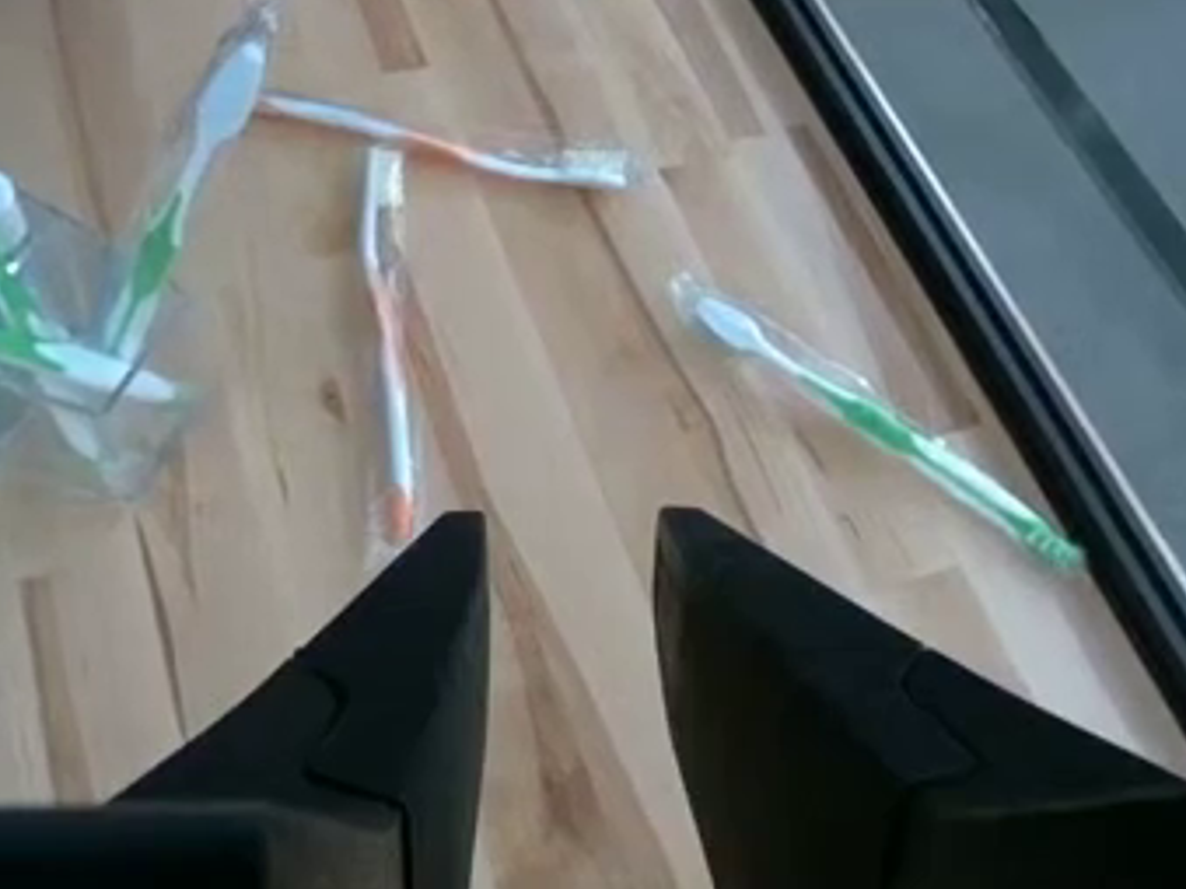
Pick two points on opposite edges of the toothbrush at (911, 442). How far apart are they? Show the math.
True size ≈ 19.9 cm
Edges: (672, 283), (1080, 554)
Size in the image = sqrt((1080 - 672)^2 + (554 - 283)^2) = 490 px
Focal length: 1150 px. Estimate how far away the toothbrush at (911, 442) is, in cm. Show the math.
Distance = focal length * true size / size in the image = 1150 * 19.9 / 490 = 46.7 cm
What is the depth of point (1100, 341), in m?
1.598
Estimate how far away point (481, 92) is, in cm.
55.1
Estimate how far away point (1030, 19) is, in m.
1.915
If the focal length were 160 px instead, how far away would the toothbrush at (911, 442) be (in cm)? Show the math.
Distance = focal length * true size / size in the image = 160 * 19.9 / 490 = 6.5 cm
